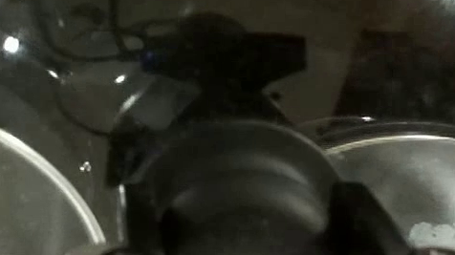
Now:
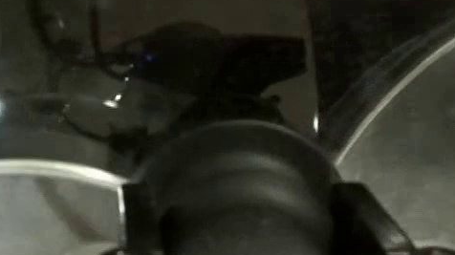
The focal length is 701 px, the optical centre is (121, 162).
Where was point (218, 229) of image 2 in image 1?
moved
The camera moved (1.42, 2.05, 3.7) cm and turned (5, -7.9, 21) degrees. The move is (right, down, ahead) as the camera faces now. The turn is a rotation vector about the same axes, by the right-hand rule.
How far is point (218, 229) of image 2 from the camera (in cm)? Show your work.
Match in image 1: it moved, so can't triangulate
Depth by eye ≈ 15.0 cm
